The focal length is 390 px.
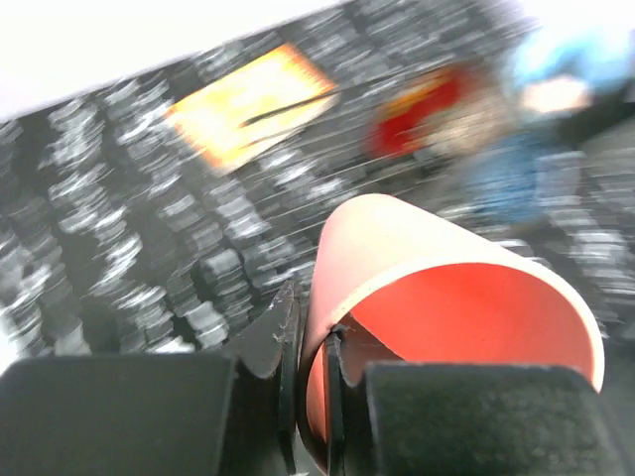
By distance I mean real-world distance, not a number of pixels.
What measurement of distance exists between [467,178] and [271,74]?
1.137ft

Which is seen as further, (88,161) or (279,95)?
(279,95)

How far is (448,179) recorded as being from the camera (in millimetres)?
601

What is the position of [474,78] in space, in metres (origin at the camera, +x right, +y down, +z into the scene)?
(0.214, -0.224, 0.527)

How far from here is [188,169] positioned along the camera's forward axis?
541mm

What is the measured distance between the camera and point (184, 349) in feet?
1.49

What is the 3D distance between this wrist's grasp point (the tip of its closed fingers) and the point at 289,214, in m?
0.40

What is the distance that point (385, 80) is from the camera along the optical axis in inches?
25.86

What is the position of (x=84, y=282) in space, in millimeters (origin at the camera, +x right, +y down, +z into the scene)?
(-284, 49, 465)

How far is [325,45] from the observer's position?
0.67m

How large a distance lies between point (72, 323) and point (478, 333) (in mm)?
459

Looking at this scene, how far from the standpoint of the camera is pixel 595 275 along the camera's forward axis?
1.900 feet

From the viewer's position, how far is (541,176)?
52.1 cm

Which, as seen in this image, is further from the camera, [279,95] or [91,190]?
[279,95]

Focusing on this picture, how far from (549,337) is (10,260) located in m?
0.56

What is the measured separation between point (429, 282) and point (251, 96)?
1.595ft

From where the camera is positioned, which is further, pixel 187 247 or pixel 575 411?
pixel 187 247

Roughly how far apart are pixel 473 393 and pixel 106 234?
0.54 metres

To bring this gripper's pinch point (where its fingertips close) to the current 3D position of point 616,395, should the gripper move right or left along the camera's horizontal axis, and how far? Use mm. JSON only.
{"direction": "right", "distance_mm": 27}

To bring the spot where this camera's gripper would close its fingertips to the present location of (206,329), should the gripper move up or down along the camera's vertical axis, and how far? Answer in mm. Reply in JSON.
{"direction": "down", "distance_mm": 87}

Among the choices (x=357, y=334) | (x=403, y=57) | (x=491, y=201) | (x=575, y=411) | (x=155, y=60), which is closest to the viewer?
(x=575, y=411)

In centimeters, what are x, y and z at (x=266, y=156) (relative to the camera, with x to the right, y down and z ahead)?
(-7.7, -12.5, 56.7)

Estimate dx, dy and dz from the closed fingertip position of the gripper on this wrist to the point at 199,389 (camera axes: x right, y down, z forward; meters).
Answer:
(-0.011, -0.003, -0.108)

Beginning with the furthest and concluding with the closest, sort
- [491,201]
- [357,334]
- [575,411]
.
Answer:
[491,201]
[357,334]
[575,411]

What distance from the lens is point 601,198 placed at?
0.63 meters

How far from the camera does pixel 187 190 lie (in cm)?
52.9

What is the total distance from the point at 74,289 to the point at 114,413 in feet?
1.69
